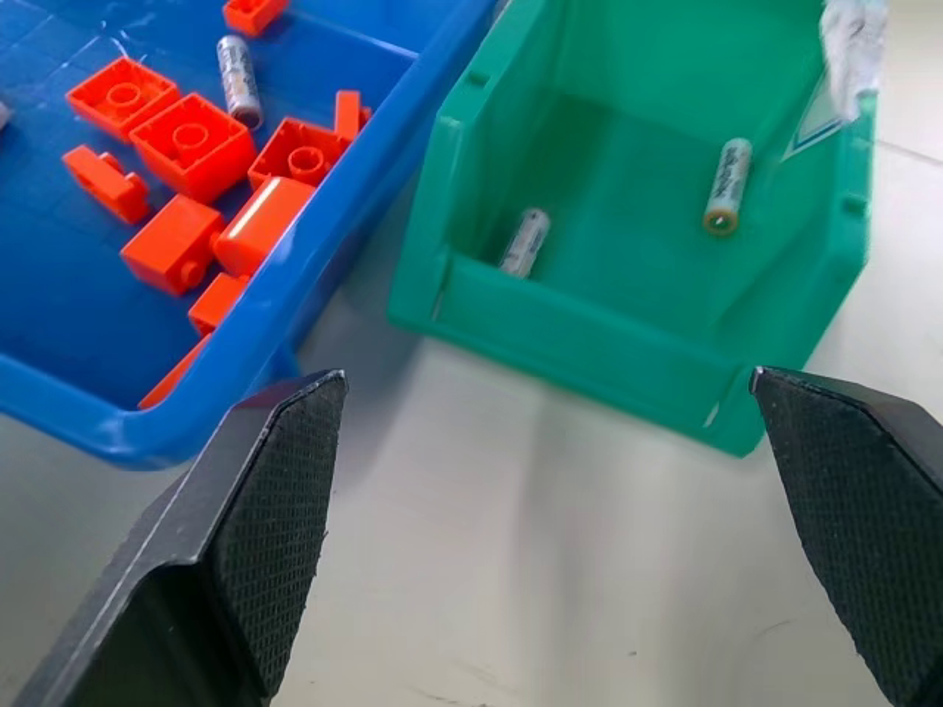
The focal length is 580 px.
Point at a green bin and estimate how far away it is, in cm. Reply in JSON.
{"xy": [576, 332], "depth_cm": 19.3}
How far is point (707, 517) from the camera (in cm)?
18.6
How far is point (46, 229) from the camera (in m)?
0.21
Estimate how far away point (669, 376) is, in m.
0.19
